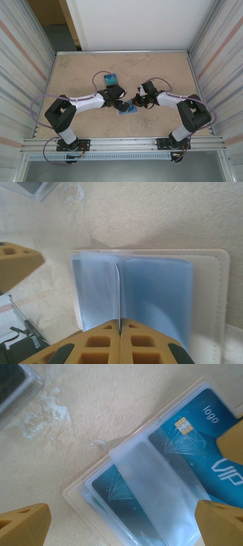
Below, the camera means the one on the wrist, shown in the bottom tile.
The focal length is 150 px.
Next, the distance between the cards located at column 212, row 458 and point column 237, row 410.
~5.8 cm
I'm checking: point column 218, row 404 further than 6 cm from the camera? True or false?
True
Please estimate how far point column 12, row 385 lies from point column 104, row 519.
~12.6 cm
